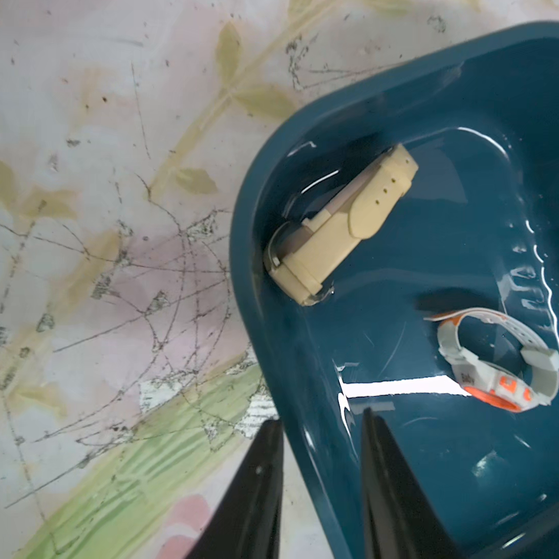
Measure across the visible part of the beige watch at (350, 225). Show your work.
True span ≈ 7.1 cm
Endpoints: (278, 285), (416, 172)
Apparent span = √((416 − 278)² + (285 − 172)²) = 178 px
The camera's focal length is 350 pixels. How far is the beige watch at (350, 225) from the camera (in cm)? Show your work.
Depth = focal length × true span ÷ apparent span = 350 × 7.1 ÷ 178 = 14.0 cm
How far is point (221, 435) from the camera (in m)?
0.170
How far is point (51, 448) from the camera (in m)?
0.158
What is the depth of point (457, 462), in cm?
18.3
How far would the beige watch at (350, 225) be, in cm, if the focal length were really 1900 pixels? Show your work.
Depth = focal length × true span ÷ apparent span = 1900 × 7.1 ÷ 178 = 75.8 cm
